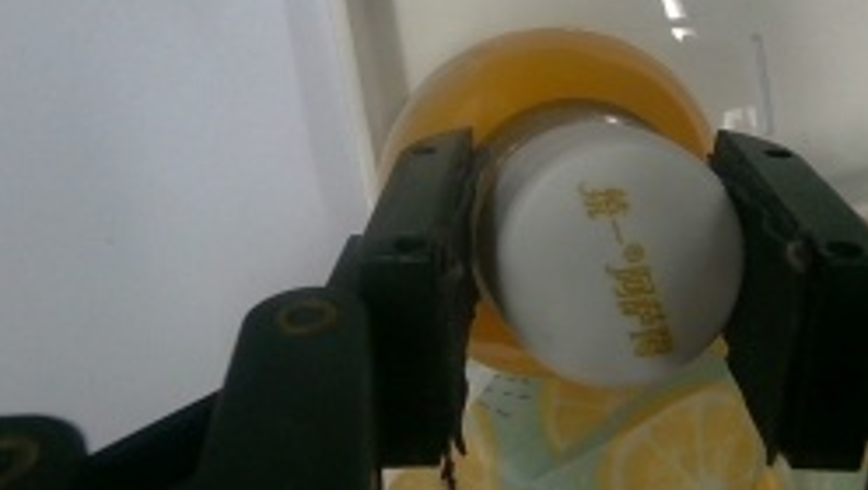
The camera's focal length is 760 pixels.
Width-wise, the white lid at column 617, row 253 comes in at 30 millimeters.
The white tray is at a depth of 261 millimeters.
